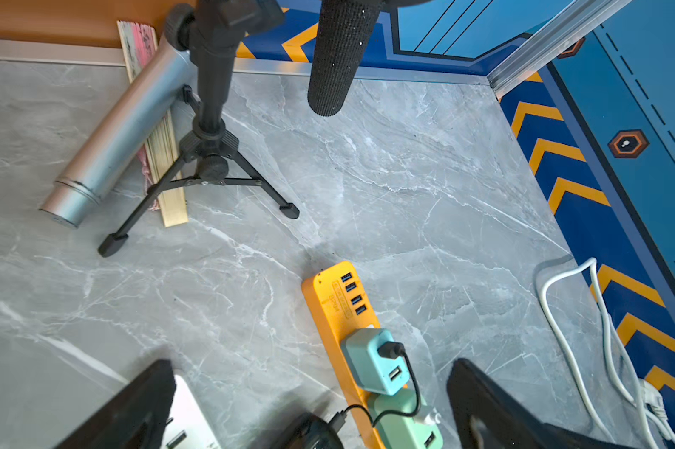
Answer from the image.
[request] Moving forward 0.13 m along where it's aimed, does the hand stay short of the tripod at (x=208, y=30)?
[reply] No
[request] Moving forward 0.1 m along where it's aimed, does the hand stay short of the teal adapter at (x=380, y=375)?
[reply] No
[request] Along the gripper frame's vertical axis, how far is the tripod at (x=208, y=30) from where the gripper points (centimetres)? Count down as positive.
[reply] -9.9
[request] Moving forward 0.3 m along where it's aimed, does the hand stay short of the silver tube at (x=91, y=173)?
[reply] No
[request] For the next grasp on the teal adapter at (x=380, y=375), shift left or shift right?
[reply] right
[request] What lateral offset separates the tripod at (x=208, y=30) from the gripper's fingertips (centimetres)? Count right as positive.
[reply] -4.9
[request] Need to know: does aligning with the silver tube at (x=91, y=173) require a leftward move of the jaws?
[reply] Yes
